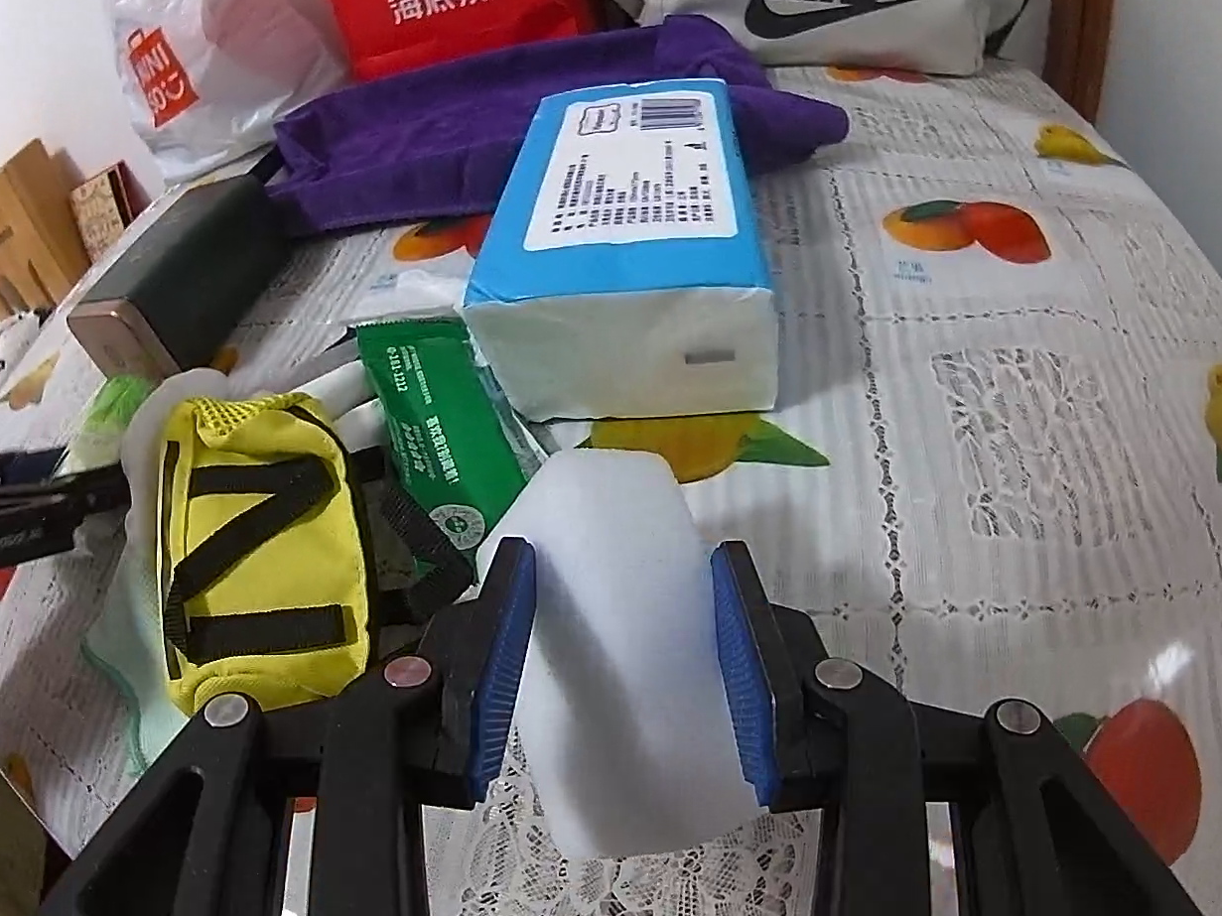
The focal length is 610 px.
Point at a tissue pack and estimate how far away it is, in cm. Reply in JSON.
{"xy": [618, 288], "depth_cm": 16.2}
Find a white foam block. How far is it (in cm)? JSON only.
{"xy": [623, 722], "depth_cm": 10.2}
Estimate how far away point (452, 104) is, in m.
0.44
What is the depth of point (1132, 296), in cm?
20.5
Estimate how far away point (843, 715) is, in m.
0.07
